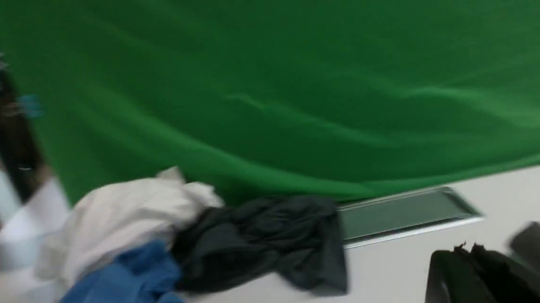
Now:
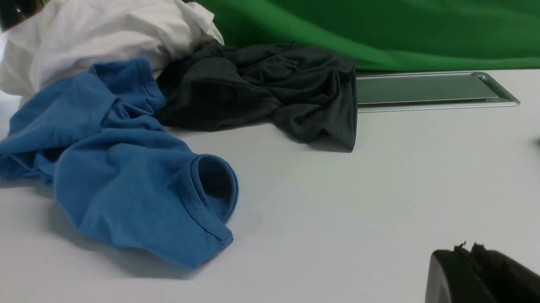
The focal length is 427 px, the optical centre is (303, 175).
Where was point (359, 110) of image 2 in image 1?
[348, 246]
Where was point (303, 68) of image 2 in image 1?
[293, 219]
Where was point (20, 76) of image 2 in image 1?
[54, 269]
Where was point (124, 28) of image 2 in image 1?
[139, 218]
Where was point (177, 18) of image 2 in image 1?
[181, 198]
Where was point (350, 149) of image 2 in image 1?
[346, 292]
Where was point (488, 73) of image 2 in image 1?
[452, 187]
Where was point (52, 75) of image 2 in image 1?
[84, 270]
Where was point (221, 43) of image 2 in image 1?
[221, 207]
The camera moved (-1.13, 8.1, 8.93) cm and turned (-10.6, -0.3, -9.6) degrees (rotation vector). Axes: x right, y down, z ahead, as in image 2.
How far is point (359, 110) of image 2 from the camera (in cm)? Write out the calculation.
Match in image 1: (348, 246)
Lens distortion: small
Corrected for the turn = (348, 246) rotated by (10.6, 0.3, 9.6) degrees = (344, 173)
Disparity in y = 173 - 110 = 63 px
Pixels from centre = 173 - 175 = -2 px
Depth = (focal length * move down - pixels from centre * move ahead) / disparity = (427 * 8.1 - (-2) * 8.93) / 63 = (3458.7 - (-17.86)) / 63 = 3476.56 / 63 = 55.2 cm
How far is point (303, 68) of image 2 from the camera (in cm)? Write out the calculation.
Match in image 1: (293, 219)
Lens distortion: small
Corrected for the turn = (293, 219) rotated by (10.6, 0.3, 9.6) degrees = (295, 138)
Disparity in y = 138 - 68 = 70 px
Pixels from centre = 138 - 175 = -37 px
Depth = (focal length * move down - pixels from centre * move ahead) / disparity = (427 * 8.1 - (-37) * 8.93) / 70 = (3458.7 - (-330.41)) / 70 = 3789.11 / 70 = 54.1 cm
